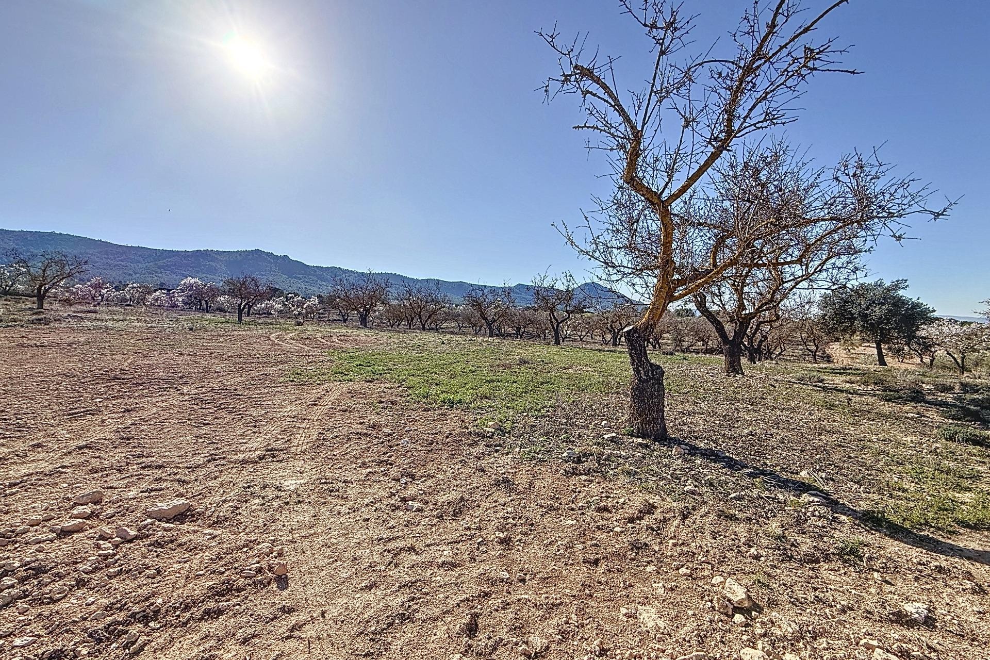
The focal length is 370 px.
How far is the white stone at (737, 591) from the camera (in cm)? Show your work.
Edge pixels: (725, 581), (751, 607)
Real span ≈ 24.3 cm
Apparent span = sqrt((751 - 725)^2 + (607 - 581)^2) = 37 px
Distance from the camera = focal length * real span / apparent span = 370 * 24.3 / 37 = 243.0 cm
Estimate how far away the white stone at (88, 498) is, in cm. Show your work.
Edge pixels: (72, 501), (103, 494)
Real span ≈ 28.6 cm
Apparent span = sqrt((103 - 72)^2 + (501 - 494)^2) = 32 px
Distance from the camera = focal length * real span / apparent span = 370 * 28.6 / 32 = 330.7 cm
